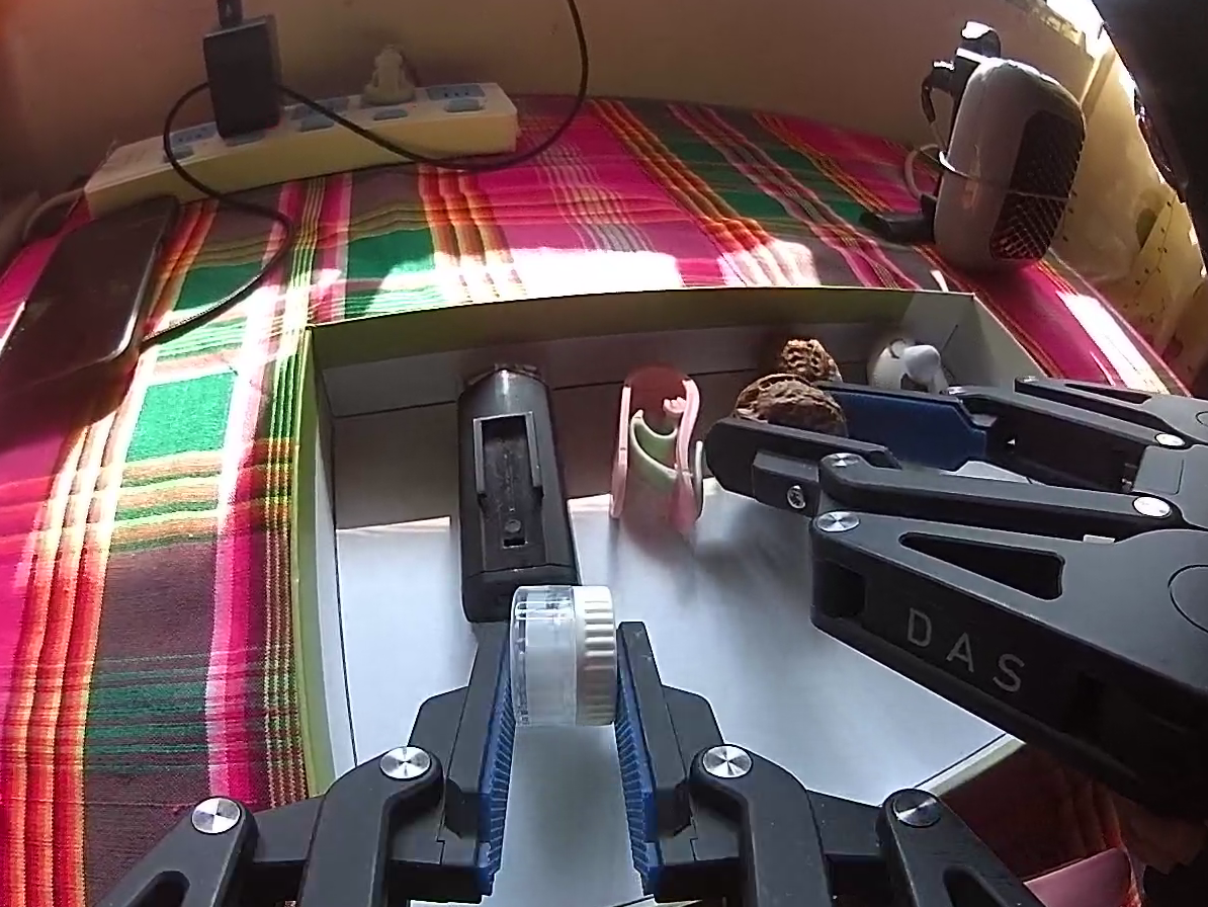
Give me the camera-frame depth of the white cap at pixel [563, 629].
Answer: The depth is 4.2 inches.
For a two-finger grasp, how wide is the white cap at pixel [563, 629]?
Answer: Approximately 0.7 inches.
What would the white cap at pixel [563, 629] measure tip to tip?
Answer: About 1.0 inches.
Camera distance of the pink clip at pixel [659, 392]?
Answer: About 6.7 inches.
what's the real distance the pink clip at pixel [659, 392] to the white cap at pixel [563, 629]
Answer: I'd say 3.3 inches.
